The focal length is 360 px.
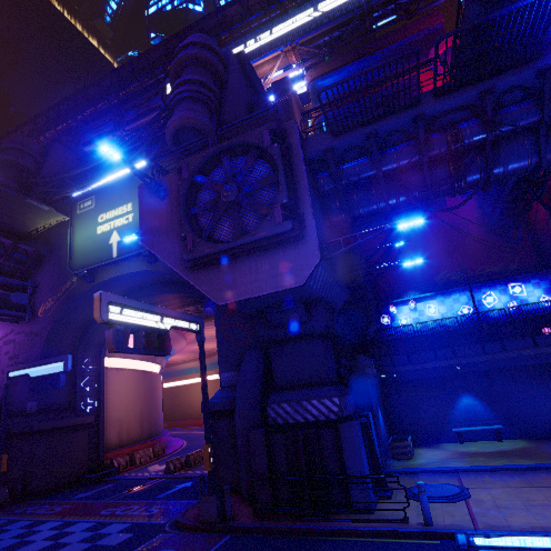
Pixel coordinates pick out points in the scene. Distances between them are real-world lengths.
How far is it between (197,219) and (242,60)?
59.1 feet

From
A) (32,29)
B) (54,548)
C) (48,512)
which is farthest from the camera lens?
(32,29)

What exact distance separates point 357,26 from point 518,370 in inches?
1451

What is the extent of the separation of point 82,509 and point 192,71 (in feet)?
76.6

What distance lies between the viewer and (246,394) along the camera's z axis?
15.0 m

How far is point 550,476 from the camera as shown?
1304 centimetres

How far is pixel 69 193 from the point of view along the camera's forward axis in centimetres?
2272

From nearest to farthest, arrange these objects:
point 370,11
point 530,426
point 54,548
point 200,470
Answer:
point 54,548, point 530,426, point 200,470, point 370,11

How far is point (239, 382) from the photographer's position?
15.7m

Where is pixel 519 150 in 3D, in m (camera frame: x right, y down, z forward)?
(8.22, -4.21, 12.77)

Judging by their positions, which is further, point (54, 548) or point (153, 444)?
point (153, 444)

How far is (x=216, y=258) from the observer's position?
12.1m

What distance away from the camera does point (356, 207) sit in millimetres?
14504

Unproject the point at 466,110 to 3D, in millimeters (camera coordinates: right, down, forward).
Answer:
(6297, -5470, 12490)

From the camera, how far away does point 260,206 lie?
11892 mm

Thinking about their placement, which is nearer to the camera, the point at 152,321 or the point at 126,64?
the point at 152,321

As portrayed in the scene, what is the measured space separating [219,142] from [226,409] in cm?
1451

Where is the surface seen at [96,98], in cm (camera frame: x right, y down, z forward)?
(-2549, -2498, 4977)

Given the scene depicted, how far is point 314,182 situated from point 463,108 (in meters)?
5.30

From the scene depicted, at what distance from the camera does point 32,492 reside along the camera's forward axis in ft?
63.2

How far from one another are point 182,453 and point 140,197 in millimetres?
24578

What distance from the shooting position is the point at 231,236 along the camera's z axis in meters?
12.4

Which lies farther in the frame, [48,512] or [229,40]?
[229,40]
